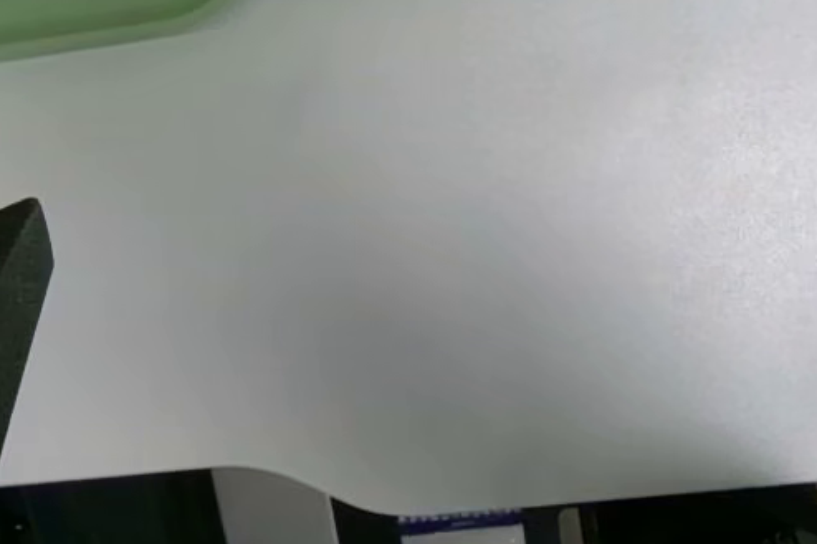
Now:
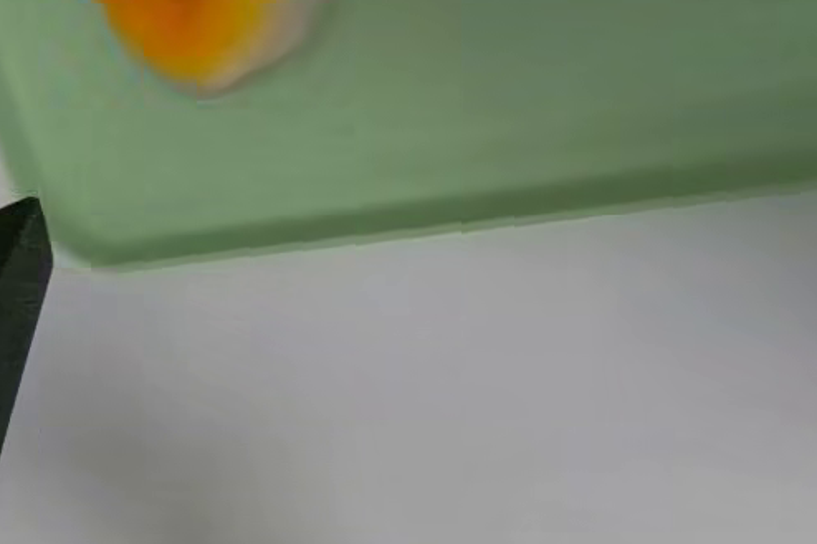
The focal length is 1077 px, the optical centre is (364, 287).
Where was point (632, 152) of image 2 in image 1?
out of view
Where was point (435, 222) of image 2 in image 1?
out of view
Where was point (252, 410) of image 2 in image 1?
out of view
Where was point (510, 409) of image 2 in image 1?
out of view
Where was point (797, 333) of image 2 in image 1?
out of view
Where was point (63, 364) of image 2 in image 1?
out of view
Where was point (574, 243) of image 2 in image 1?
out of view
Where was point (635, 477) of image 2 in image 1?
out of view
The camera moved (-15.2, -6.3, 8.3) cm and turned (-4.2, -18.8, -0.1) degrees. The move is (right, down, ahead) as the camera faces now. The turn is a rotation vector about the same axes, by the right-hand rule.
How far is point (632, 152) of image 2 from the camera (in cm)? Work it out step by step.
Match in image 1: out of view, so can't triangulate
Estimated depth ≈ 27.9 cm
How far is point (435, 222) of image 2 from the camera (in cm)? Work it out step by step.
Match in image 1: out of view, so can't triangulate
Estimated depth ≈ 31.0 cm
